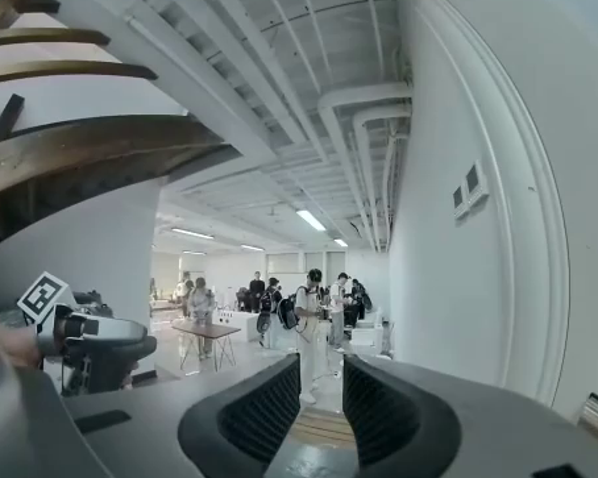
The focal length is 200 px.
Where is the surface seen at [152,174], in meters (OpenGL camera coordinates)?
(-1.734, 0.785, -2.063)

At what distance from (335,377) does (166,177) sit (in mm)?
3720

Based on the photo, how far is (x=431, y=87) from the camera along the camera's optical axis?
0.544m

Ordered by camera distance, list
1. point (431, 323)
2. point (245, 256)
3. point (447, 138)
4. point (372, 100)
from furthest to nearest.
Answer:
point (245, 256), point (372, 100), point (431, 323), point (447, 138)

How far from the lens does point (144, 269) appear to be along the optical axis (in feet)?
6.609

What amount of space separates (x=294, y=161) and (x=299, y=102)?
736mm

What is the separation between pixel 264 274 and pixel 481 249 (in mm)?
4380

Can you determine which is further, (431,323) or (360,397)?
(431,323)

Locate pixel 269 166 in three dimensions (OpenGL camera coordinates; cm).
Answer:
(-29.7, 71.8, -193.1)

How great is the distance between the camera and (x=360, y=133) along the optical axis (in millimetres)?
1229

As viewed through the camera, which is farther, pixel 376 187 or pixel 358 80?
pixel 376 187

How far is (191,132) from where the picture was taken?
1.212 m

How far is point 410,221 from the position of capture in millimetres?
1488

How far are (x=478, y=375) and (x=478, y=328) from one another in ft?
0.368

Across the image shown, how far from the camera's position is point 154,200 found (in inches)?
87.37

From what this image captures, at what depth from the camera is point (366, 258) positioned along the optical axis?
4417 millimetres

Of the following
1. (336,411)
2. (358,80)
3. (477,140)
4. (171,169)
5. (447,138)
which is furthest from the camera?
(171,169)

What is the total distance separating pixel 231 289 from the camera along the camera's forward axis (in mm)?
4423

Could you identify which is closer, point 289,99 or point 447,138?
point 447,138

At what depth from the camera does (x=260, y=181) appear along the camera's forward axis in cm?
248.0

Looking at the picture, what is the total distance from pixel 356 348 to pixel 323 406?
1.419 metres

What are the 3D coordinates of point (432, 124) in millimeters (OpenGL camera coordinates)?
(503, 457, -625)

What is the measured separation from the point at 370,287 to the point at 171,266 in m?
4.628
